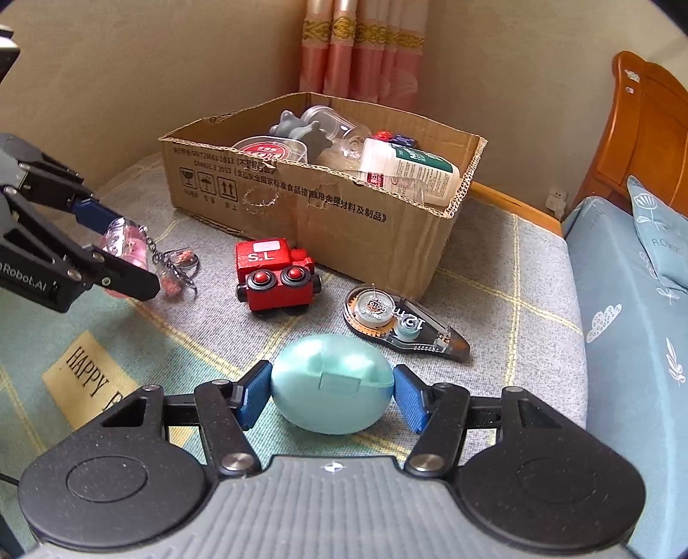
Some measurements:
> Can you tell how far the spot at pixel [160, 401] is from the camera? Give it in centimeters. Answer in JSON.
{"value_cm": 7.8}
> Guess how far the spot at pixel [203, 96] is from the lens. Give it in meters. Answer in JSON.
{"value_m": 0.431}
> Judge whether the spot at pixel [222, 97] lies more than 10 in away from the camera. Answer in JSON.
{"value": true}
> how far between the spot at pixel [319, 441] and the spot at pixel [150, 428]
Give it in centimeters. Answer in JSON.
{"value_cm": 10.7}
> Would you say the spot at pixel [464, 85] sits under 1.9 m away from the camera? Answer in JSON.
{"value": true}
